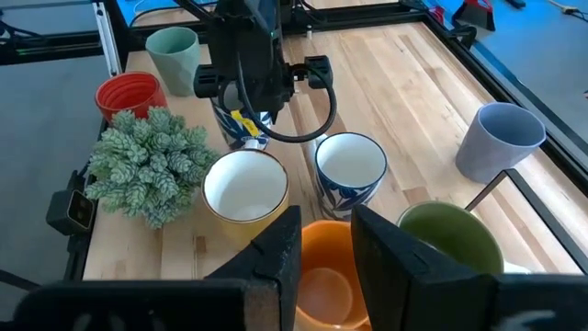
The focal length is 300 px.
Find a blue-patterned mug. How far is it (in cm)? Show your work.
Location: (347, 155)
Edges: (315, 182), (386, 164)
Size in the image = √((386 − 315)² + (182 − 164)²) = 73 px
Actual size ≈ 8.7 cm
Distance = focal length × actual size / size in the image = 300 × 8.7 / 73 = 35.8 cm
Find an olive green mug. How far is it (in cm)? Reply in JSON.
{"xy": [446, 226], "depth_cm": 30.9}
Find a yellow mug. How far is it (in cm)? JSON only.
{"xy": [245, 178], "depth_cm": 35.7}
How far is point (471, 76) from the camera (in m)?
0.64
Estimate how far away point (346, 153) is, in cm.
38.2
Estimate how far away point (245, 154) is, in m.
0.35
